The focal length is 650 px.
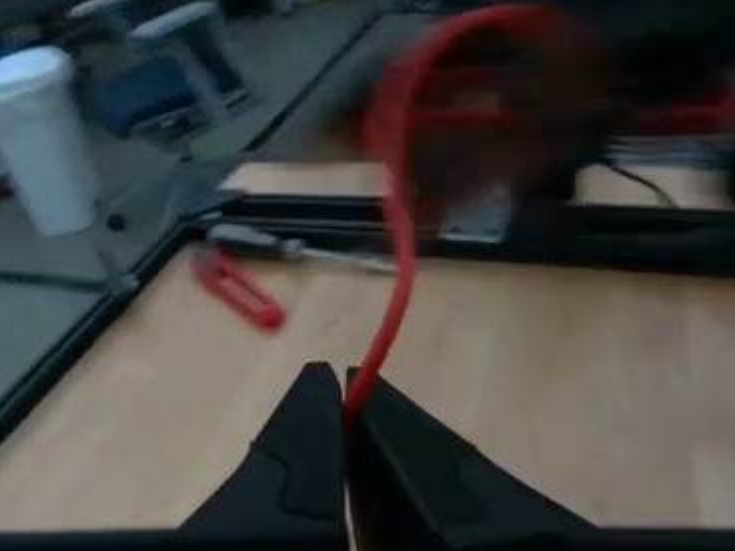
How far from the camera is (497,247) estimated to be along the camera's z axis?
584 mm

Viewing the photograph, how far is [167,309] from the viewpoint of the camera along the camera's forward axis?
0.595 m

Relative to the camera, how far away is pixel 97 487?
430 mm

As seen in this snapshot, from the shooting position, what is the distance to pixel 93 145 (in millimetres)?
3120

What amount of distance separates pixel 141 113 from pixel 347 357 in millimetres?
1728

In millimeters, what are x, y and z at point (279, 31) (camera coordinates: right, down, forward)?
(-603, -1649, 4361)

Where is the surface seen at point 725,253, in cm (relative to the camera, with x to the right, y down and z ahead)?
(27.2, -1.6, 52.9)

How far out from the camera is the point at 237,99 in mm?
2094

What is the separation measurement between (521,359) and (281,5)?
15.896 feet

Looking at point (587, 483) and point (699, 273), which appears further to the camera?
point (699, 273)

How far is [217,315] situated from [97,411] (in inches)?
5.34

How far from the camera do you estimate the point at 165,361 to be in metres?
0.532

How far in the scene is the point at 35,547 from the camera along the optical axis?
3.3cm

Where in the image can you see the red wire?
[403,251]

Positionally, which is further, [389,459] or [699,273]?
[699,273]

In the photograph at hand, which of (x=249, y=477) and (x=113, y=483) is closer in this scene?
(x=249, y=477)

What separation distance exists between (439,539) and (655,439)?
15.72 inches

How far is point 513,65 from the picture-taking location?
17.9 centimetres
